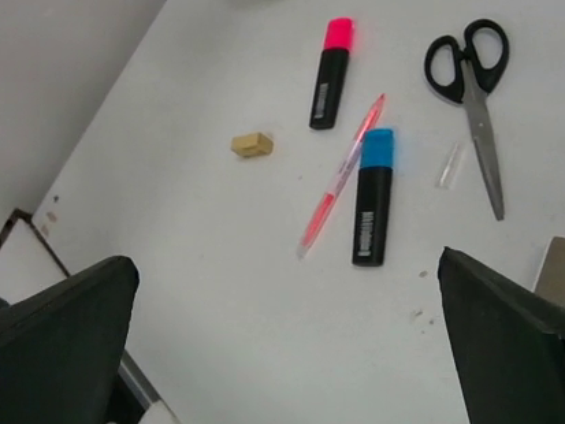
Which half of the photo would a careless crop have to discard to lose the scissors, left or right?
right
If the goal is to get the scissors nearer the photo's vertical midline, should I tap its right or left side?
right
